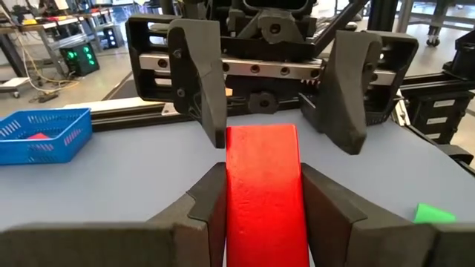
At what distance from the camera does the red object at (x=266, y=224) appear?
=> 9 centimeters.
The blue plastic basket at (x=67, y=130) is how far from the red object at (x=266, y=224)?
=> 43 centimeters.
